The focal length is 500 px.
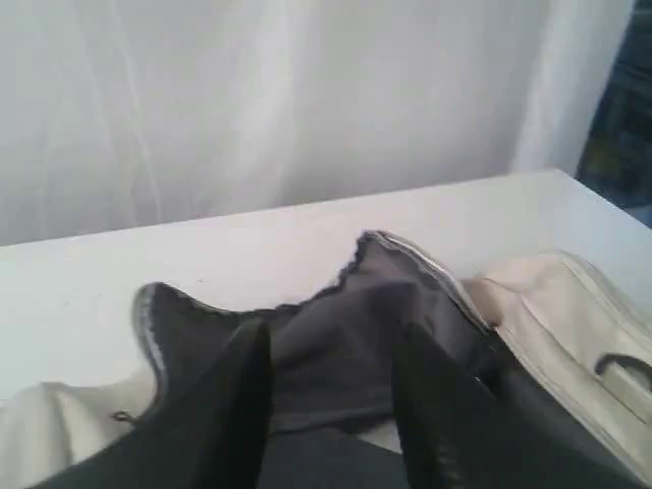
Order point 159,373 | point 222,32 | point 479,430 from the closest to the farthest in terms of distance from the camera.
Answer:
point 479,430 → point 159,373 → point 222,32

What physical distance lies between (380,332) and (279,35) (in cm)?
43.5

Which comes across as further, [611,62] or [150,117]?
[611,62]

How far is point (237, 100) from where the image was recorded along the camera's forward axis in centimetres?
70.4

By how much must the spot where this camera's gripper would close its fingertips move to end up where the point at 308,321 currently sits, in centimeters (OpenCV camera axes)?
(-1.6, 5.4, 31.6)

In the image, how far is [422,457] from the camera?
0.09m

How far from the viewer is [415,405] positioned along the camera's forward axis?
10.0cm

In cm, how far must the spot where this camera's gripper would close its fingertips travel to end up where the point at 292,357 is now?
29.9

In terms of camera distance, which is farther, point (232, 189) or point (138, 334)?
point (232, 189)

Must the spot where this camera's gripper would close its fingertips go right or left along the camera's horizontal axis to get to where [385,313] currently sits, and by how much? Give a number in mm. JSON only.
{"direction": "right", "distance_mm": 54}

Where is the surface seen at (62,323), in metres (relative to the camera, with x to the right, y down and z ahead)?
(-0.280, 0.109, 0.543)

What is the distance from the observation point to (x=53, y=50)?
1.936 feet

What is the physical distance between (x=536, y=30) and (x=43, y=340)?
81.7 cm

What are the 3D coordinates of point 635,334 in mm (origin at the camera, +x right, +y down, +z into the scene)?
(289, 105, 472)

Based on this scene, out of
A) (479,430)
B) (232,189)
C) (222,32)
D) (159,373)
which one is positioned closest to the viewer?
(479,430)

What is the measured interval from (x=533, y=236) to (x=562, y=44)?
1.140 ft

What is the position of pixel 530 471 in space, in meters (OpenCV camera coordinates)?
(0.025, 0.031, 0.062)

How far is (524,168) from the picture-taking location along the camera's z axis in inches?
38.35

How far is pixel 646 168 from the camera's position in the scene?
1.30 meters

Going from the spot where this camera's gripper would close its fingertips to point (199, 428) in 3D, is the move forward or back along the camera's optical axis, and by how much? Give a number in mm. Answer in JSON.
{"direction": "back", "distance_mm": 39}

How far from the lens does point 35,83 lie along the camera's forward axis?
0.60 metres

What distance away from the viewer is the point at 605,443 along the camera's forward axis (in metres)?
0.39

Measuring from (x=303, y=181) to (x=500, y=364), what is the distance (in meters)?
0.45

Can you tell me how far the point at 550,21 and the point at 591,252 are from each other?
37.8 centimetres

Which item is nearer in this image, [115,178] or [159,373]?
[159,373]

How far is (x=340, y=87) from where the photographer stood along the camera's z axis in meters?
0.75

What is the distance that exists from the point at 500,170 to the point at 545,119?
118 mm
